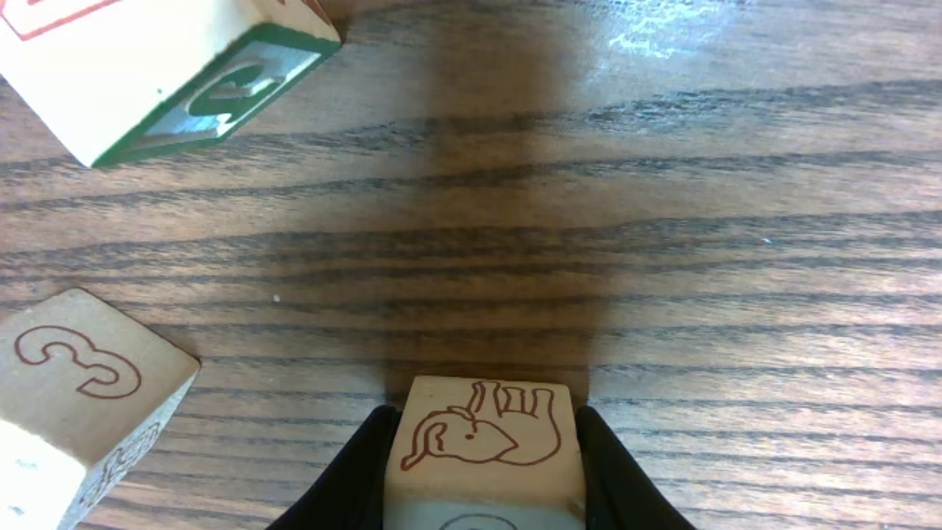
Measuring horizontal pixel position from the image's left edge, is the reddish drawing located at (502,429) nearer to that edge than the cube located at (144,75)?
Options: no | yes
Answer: no
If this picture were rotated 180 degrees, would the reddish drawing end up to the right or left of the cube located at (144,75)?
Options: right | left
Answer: left
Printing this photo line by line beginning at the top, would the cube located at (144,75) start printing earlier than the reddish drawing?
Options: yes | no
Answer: yes
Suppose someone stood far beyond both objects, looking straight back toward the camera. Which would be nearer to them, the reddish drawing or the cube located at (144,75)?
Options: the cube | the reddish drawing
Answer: the reddish drawing
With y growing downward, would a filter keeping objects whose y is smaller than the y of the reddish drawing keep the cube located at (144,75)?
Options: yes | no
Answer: yes
